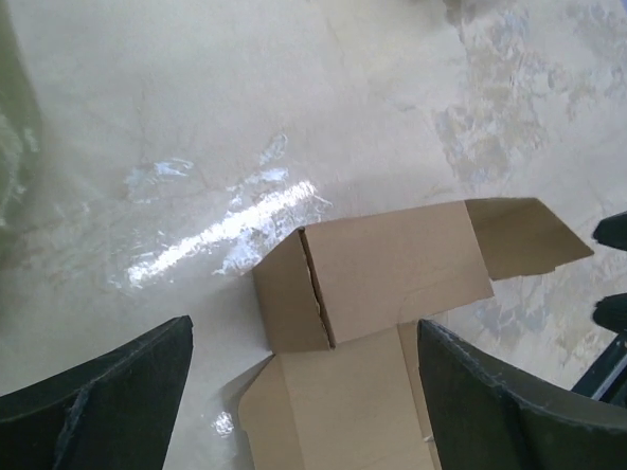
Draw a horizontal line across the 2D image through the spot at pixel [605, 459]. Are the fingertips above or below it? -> above
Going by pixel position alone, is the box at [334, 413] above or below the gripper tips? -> below
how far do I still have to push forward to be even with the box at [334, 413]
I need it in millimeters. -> 34
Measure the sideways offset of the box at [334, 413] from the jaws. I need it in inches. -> right by 0.6
